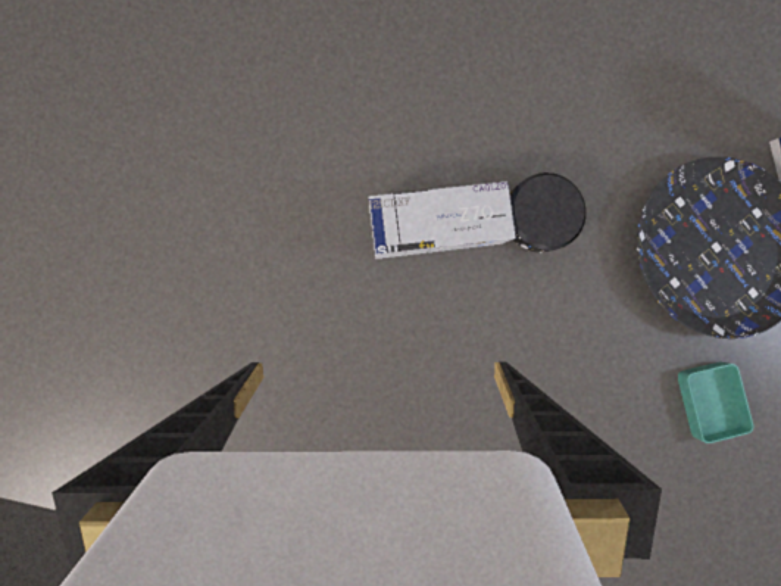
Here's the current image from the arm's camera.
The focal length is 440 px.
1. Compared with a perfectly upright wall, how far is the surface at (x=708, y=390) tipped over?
approximately 90°
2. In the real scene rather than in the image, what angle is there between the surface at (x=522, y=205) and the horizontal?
approximately 1°
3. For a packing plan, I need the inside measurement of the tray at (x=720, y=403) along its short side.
approximately 5.8 centimetres
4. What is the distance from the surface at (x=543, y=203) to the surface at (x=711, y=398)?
approximately 29.6 centimetres
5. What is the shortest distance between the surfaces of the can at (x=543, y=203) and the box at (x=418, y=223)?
approximately 0.5 centimetres
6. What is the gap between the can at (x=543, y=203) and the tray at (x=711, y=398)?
approximately 19.7 centimetres
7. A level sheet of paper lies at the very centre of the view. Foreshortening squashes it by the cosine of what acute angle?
approximately 1°
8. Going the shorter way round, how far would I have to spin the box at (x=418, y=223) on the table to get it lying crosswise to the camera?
approximately 7°
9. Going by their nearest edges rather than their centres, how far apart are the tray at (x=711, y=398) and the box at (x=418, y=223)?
approximately 25.0 centimetres
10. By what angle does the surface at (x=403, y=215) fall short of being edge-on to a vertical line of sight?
approximately 90°
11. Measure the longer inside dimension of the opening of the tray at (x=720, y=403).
approximately 7.4 centimetres
